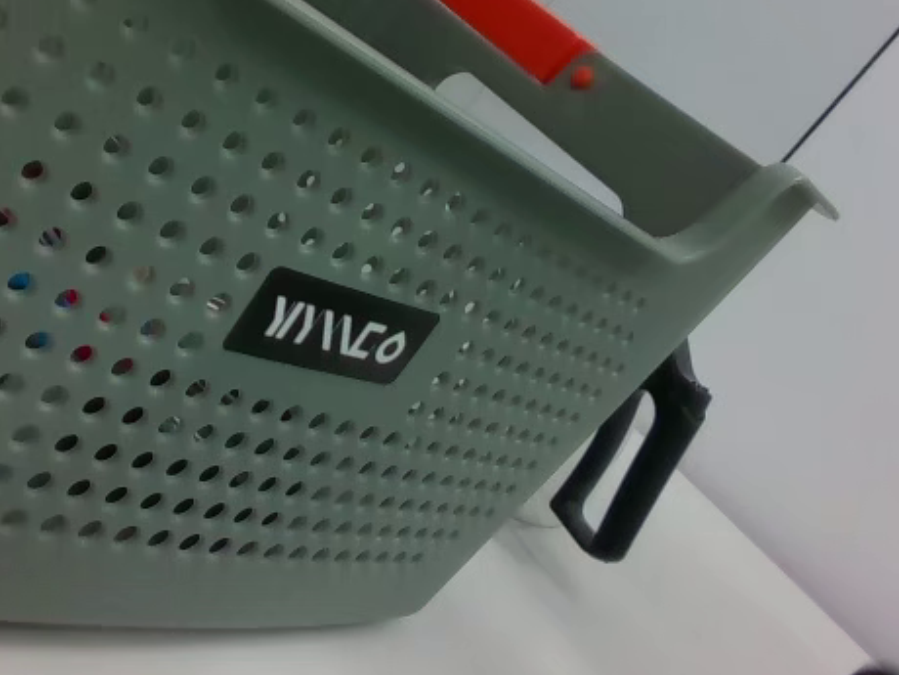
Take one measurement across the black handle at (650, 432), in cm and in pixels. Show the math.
Actual size ≈ 9.4 cm
Edge pixels: (578, 542), (693, 369)
Apparent size = √((693 - 578)² + (542 - 369)²) = 208 px
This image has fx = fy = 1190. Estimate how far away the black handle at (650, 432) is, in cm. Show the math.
Distance = focal length · actual size / apparent size = 1190 · 9.4 / 208 = 53.8 cm
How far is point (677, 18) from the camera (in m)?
0.708
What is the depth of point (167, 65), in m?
0.194
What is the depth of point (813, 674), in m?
0.692
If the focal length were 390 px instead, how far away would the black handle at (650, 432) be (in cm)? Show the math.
Distance = focal length · actual size / apparent size = 390 · 9.4 / 208 = 17.6 cm
